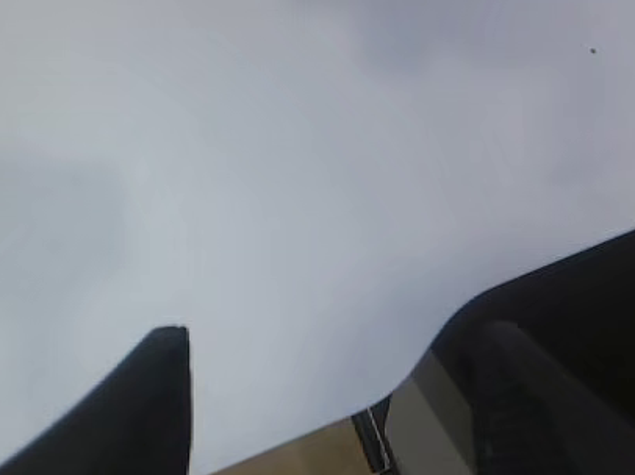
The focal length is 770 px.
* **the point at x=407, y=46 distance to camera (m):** 0.29
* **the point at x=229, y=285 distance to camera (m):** 0.29
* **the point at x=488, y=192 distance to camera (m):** 0.29
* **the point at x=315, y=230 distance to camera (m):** 0.29
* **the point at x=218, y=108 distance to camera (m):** 0.29
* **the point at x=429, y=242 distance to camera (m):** 0.29
